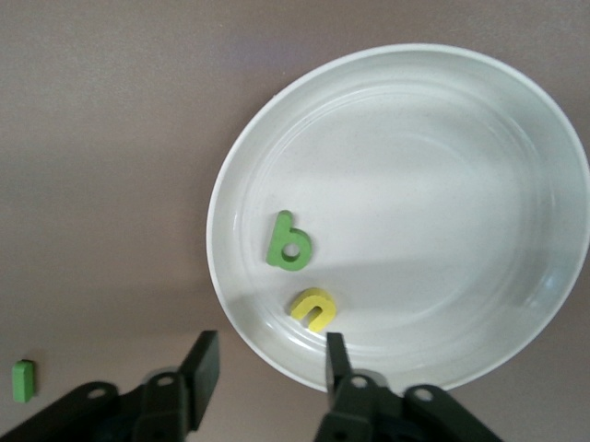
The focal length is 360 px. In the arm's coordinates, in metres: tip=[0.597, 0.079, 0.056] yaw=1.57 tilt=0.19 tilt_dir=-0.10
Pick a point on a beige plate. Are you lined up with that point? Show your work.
Beige plate: pixel (516, 147)
Going straight down, the gripper lands at: (280, 293)
Gap right in the image: about 0.124 m
Gap up in the image: about 0.088 m
Image right, in the arm's axes = (cos(yaw), sin(yaw)) = (cos(1.57), sin(1.57)) = (0.001, 1.000)
Image up, in the arm's axes = (-sin(yaw), cos(yaw)) = (-1.000, 0.001)
Move = gap right * image right + gap up * image up = 0.124 * (0.001, 1.000) + 0.088 * (-1.000, 0.001) = (-0.088, 0.124) m
Goal = tip + move = (0.597, 0.079) + (-0.088, 0.124) = (0.509, 0.203) m
Distance to move = sqrt((-0.088)^2 + 0.124^2) = 0.152 m
Lined up (within 0.02 m)? 0.152 >= 0.02, so no
